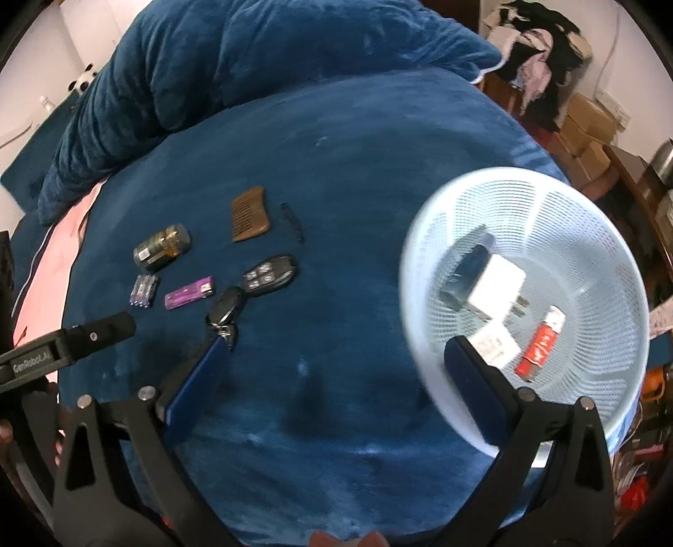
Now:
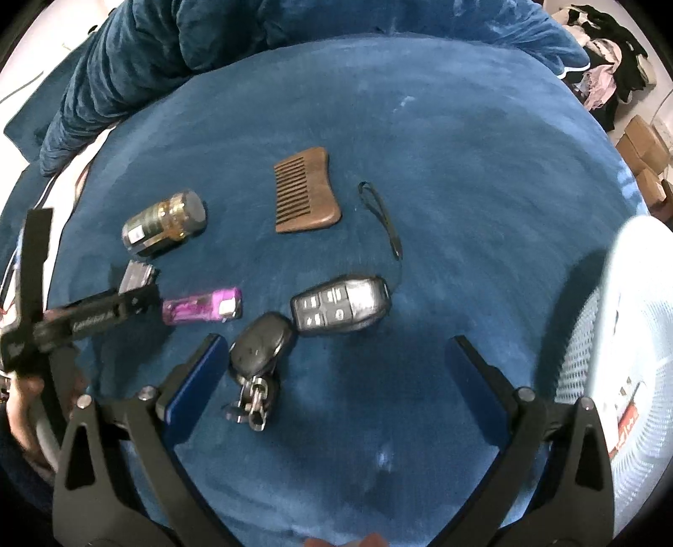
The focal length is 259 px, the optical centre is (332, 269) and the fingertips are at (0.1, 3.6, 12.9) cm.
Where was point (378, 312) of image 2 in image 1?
[289, 274]
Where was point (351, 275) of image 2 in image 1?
[272, 256]
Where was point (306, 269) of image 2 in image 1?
[250, 259]
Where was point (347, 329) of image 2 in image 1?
[273, 287]
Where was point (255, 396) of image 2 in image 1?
[222, 336]
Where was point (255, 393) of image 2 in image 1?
[222, 333]
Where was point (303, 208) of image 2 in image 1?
[248, 225]
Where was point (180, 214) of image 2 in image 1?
[174, 238]
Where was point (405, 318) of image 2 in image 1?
[306, 276]
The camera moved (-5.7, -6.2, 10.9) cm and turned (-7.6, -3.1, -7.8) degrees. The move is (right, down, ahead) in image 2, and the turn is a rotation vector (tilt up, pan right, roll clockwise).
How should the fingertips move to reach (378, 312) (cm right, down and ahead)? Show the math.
Same point in image 1: (289, 274)
Lens distortion: small
Corrected for the turn = (289, 274) rotated by (7.6, 3.1, 7.8) degrees = (305, 235)
Shift in y = 235 - 312 = -77 px
Pixels from centre = 235 - 269 = -34 px
Depth = (focal length * move down - pixels from centre * move ahead) / shift = (259 * (-6.2) - (-34) * 10.9) / (-77) = (-1605.8 - (-370.6)) / (-77) = -1235.2 / (-77) = 16.0 cm
Right of the camera = (x - centre x) * depth / focal length = (378 - 332) * 16.0 / 259 = 2.8 cm
Down from the camera = (y - centre y) * depth / focal length = (312 - 269) * 16.0 / 259 = 2.7 cm
From the fingertips = (right, down, depth) - fingertips = (2.8, 2.7, 16.0) - (0.1, 3.6, 12.9) = (2.7, -0.9, 3.1) cm
Between the fingers? no
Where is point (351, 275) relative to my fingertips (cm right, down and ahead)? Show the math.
Same point in image 1: (272, 256)
Lens distortion: small
Corrected for the turn = (272, 256) rotated by (7.6, 3.1, 7.8) degrees = (290, 214)
Shift in x = 290 - 351 = -61 px
Pixels from centre = 290 - 332 = -42 px
Depth = (focal length * move right - pixels from centre * move ahead) / shift = (259 * (-5.7) - (-42) * 10.9) / (-61) = (-1476.3 - (-457.8)) / (-61) = -1018.5 / (-61) = 16.7 cm
Right of the camera = (x - centre x) * depth / focal length = (351 - 332) * 16.7 / 259 = 1.2 cm
Down from the camera = (y - centre y) * depth / focal length = (275 - 269) * 16.7 / 259 = 0.4 cm
From the fingertips = (right, down, depth) - fingertips = (1.2, 0.4, 16.7) - (0.1, 3.6, 12.9) = (1.1, -3.2, 3.8) cm
Between the fingers? no
